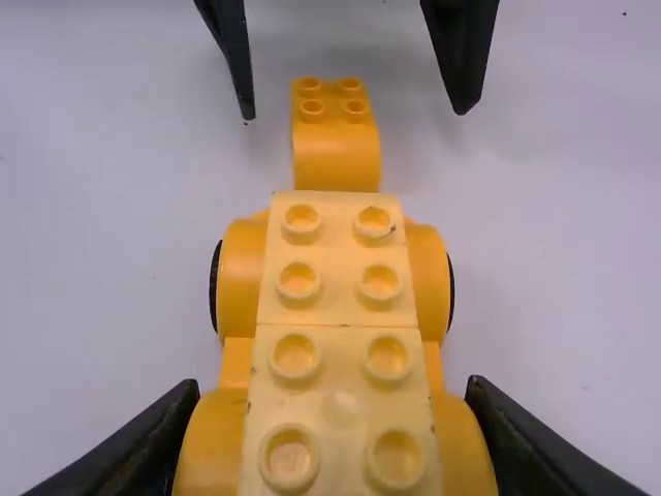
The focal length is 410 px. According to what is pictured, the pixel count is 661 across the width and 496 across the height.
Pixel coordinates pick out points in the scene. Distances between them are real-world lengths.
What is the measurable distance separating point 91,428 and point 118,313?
0.032 m

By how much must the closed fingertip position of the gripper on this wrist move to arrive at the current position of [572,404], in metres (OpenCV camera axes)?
(0.066, 0.007, 0.017)

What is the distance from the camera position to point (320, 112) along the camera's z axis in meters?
0.144

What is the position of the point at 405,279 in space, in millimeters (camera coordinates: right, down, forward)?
(15, 6, 85)

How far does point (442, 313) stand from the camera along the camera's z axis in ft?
0.320

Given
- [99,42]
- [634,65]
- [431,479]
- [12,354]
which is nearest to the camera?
[431,479]

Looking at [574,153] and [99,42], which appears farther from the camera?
[99,42]

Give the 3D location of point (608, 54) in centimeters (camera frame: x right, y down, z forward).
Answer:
(16.9, -12.1, 24.4)

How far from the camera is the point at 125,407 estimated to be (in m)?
0.103

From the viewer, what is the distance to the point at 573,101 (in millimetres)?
208

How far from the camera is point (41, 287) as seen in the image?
0.122 meters

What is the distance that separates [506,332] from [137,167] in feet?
0.476

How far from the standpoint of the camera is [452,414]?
0.255 ft

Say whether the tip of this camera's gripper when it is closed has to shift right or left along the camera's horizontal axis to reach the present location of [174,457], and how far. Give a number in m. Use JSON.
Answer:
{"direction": "left", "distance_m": 0.031}

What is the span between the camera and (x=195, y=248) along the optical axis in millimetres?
135

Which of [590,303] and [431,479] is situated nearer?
[431,479]

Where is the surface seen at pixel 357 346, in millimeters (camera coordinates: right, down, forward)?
(5, 17, 75)

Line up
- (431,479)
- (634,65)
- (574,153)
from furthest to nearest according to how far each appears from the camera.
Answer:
(634,65) → (574,153) → (431,479)

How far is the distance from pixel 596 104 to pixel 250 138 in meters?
0.178

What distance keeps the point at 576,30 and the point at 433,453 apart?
301mm

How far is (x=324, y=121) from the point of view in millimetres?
146

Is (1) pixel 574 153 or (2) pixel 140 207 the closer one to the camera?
(2) pixel 140 207

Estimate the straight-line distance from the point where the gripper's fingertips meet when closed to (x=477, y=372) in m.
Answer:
0.046

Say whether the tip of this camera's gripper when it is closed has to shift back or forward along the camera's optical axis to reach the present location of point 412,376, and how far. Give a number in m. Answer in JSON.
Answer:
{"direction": "back", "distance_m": 0.022}

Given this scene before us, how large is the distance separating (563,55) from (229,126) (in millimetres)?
203

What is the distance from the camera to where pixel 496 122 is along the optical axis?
192 mm

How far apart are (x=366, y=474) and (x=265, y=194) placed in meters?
0.111
